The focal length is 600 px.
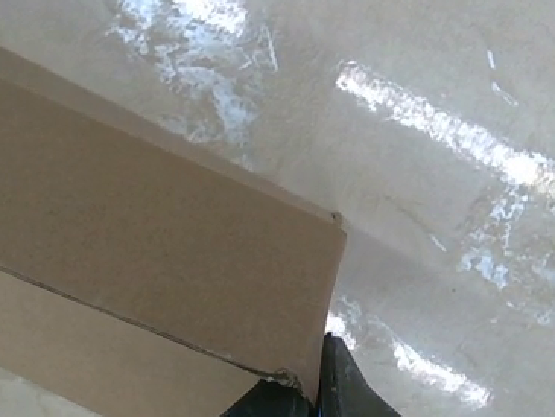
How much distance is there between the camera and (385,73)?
0.319 meters

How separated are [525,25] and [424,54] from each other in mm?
53

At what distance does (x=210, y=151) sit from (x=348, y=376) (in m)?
0.240

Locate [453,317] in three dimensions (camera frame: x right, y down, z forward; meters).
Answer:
(0.099, 0.061, 0.326)

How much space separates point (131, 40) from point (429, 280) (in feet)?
0.678

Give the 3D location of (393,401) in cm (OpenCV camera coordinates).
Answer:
(6.7, 11.2, 33.5)

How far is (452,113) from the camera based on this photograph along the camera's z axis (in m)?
0.316

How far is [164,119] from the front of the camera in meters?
0.335

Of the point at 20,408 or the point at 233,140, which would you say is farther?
the point at 20,408

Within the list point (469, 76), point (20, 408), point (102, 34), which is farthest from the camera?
point (20, 408)

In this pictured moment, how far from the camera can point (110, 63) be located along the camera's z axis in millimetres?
337

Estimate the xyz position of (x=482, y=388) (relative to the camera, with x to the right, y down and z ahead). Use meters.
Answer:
(0.118, 0.103, 0.328)

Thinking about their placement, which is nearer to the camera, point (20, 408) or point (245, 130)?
point (245, 130)

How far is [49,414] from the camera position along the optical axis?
0.363 m

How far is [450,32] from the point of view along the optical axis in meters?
0.313

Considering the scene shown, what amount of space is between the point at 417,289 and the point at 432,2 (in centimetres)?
15.1

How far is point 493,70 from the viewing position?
31.2cm

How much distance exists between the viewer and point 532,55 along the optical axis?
1.011ft

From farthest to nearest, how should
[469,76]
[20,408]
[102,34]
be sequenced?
[20,408], [102,34], [469,76]

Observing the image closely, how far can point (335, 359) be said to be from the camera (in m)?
0.117

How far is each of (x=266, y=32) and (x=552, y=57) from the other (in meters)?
0.149

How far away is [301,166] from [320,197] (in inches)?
0.75

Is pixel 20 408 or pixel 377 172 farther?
pixel 20 408
